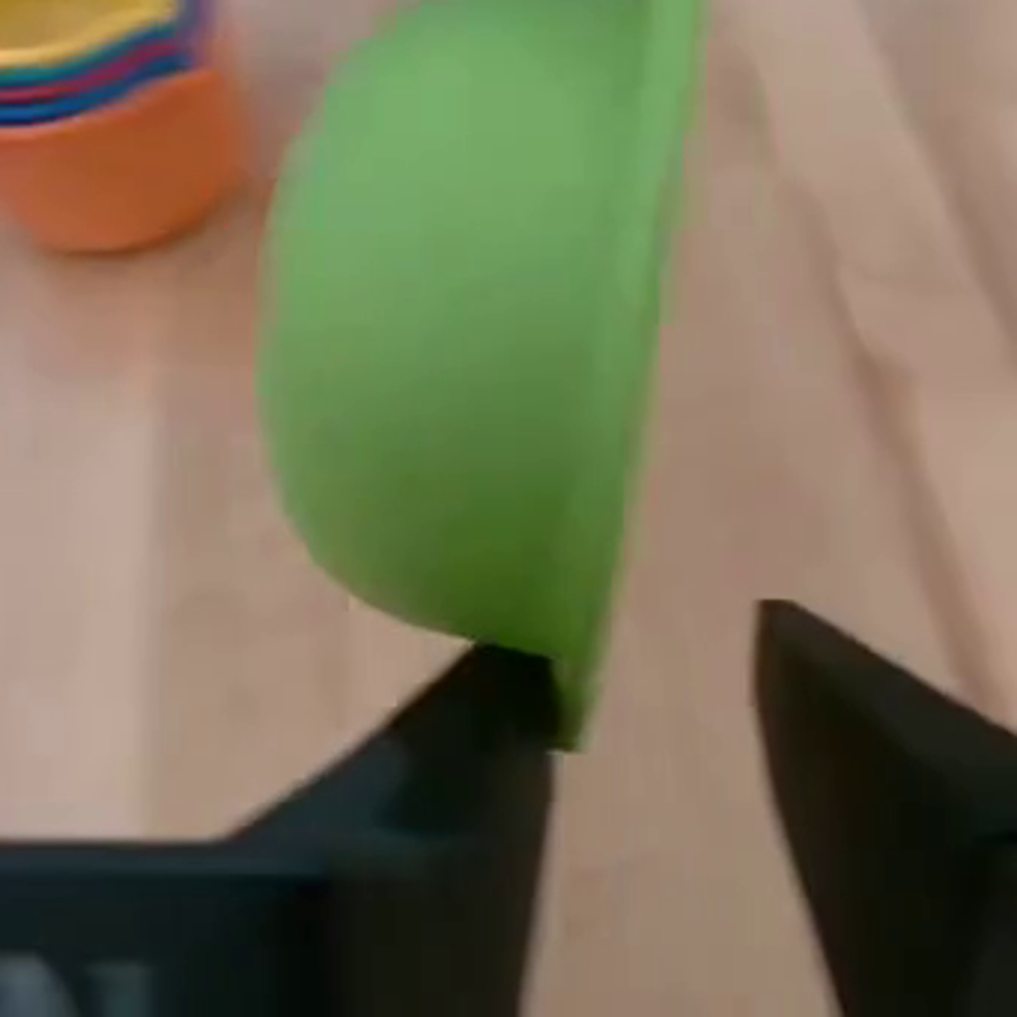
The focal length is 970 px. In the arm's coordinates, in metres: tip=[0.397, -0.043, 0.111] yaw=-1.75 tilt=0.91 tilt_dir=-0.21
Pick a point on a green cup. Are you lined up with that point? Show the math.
Green cup: pixel (475, 207)
Going straight down, the gripper lands at: (605, 859)
Offset right in the image ≈ -0.019 m
Offset up in the image ≈ 0.022 m
Image right, in the arm's axes = (cos(yaw), sin(yaw)) = (cos(-1.75), sin(-1.75)) = (-0.178, -0.984)
Image up, in the arm's axes = (-sin(yaw), cos(yaw)) = (0.984, -0.178)
Move = offset right × image right + offset up × image up = -0.019 × (-0.178, -0.984) + 0.022 × (0.984, -0.178) = (0.025, 0.015) m
Goal = tip + move = (0.397, -0.043) + (0.025, 0.015) = (0.422, -0.028) m
Length of the move = √(0.025² + 0.015²) = 0.029 m
Lined up (within 0.02 m)? 0.029 ≥ 0.02, so no
